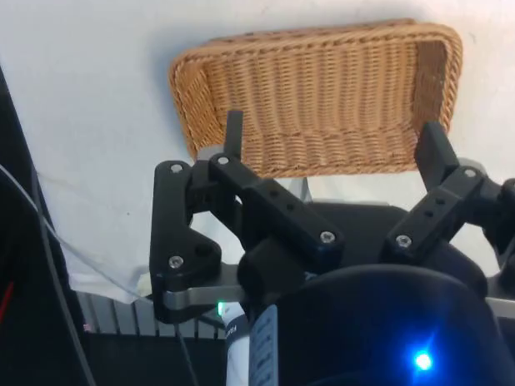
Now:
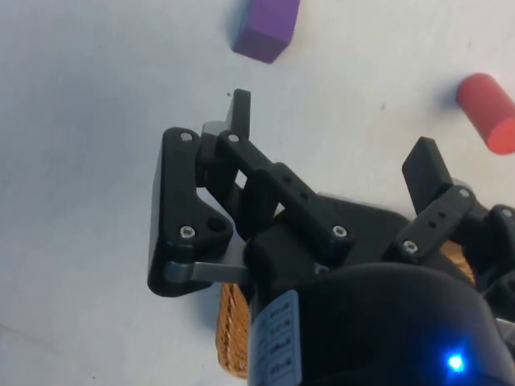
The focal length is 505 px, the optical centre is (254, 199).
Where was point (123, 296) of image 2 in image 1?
[122, 140]
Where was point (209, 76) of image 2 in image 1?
out of view
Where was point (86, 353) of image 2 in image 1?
[112, 195]
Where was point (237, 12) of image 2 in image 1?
out of view
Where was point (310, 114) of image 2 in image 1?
out of view
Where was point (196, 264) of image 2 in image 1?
moved
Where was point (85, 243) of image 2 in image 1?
[79, 96]
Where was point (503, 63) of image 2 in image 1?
out of view
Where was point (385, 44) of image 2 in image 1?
out of view
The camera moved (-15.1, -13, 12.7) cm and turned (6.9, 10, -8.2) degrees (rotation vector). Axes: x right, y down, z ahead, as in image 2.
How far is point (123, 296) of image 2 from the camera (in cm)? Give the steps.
Match in image 1: (122, 140)
Lens distortion: small
Corrected for the turn = (122, 140) rotated by (-6.9, -10, 8.2) degrees = (30, 174)
Disparity in y = 174 - 296 = -122 px
Pixels from centre = 174 - 199 = -25 px
Depth = (focal length * move down - pixels from centre * move ahead) / disparity = (505 * (-13) - (-25) * 12.7) / (-122) = (-6565 - (-317.5)) / (-122) = -6247.5 / (-122) = 51.2 cm
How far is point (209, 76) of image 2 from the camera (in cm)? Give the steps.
Match in image 1: out of view, so can't triangulate
Depth ≈ 36.1 cm
